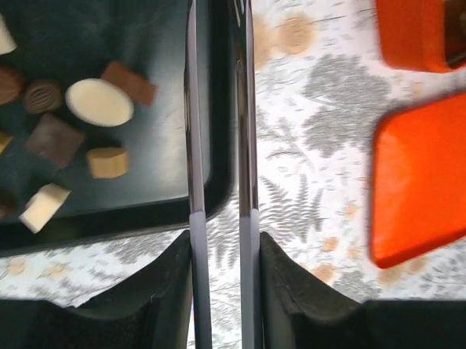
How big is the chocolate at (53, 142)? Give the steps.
Real size ≈ 2.7 cm
Opposite edges: (44, 158), (65, 123)
Apparent size = √((65 − 44)² + (158 − 123)²) = 41 px
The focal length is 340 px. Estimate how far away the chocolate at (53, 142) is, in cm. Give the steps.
Depth = focal length × real size ÷ apparent size = 340 × 2.7 ÷ 41 = 22.4 cm
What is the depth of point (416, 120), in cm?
32.9
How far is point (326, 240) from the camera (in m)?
0.358
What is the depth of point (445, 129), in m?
0.347
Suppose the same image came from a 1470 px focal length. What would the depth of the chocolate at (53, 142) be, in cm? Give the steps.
Depth = focal length × real size ÷ apparent size = 1470 × 2.7 ÷ 41 = 96.8 cm
